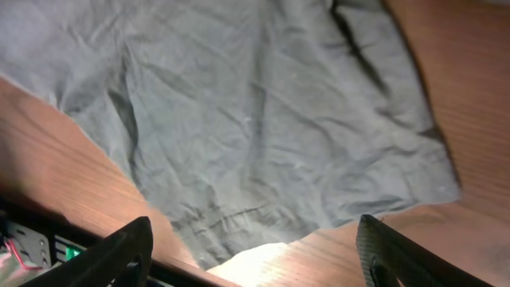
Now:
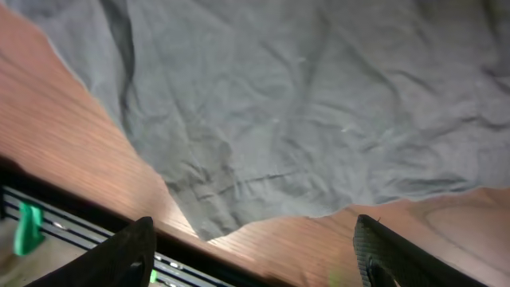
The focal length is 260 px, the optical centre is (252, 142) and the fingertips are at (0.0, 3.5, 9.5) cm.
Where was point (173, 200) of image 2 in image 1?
[177, 237]
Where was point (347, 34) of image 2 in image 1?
[279, 96]
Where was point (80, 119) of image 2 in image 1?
[105, 178]
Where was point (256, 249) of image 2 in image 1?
[252, 277]
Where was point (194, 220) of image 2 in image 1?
[194, 252]
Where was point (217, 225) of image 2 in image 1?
[213, 255]
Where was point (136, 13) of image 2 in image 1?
[135, 100]
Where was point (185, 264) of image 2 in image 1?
out of view
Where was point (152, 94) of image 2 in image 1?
[151, 154]
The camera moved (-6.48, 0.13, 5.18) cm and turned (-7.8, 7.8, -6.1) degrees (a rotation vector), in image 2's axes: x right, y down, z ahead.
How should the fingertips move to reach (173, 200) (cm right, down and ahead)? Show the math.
Same point in image 1: (177, 237)
Lens distortion: small
With the camera's turn undone = (177, 237) rotated by (7.8, -7.8, 6.1) degrees = (132, 192)
Disparity in x = 132 − 173 = -41 px
Pixels from centre = 132 − 252 = -120 px
Depth = (focal length × move right − pixels from centre × move ahead) / disparity = (260 × (-6.48) − (-120) × 5.18) / (-41) = (-1684.8 − (-621.6)) / (-41) = -1063.2 / (-41) = 25.9 cm
Right of the camera = (x − centre x) × depth / focal length = (173 − 252) × 25.9 / 260 = -7.9 cm
Down from the camera = (y − centre y) × depth / focal length = (200 − 142) × 25.9 / 260 = 5.8 cm
Offset = (right, down, depth) − fingertips = (-7.9, 5.8, 25.9) − (0.0, 3.5, 9.5) = (-7.9, 2.3, 16.4) cm
Between the fingers? no
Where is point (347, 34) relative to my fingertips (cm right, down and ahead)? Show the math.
Same point in image 1: (279, 96)
Lens distortion: small
With the camera's turn undone = (279, 96) rotated by (7.8, -7.8, 6.1) degrees = (251, 60)
Disparity in x = 251 − 347 = -96 px
Pixels from centre = 251 − 252 = -1 px
Depth = (focal length × move right − pixels from centre × move ahead) / disparity = (260 × (-6.48) − (-1) × 5.18) / (-96) = (-1684.8 − (-5.18)) / (-96) = -1679.62 / (-96) = 17.5 cm
Right of the camera = (x − centre x) × depth / focal length = (347 − 252) × 17.5 / 260 = 6.4 cm
Down from the camera = (y − centre y) × depth / focal length = (34 − 142) × 17.5 / 260 = -7.3 cm
Offset = (right, down, depth) − fingertips = (6.4, -7.3, 17.5) − (0.0, 3.5, 9.5) = (6.4, -10.8, 8.0) cm
Between the fingers? no
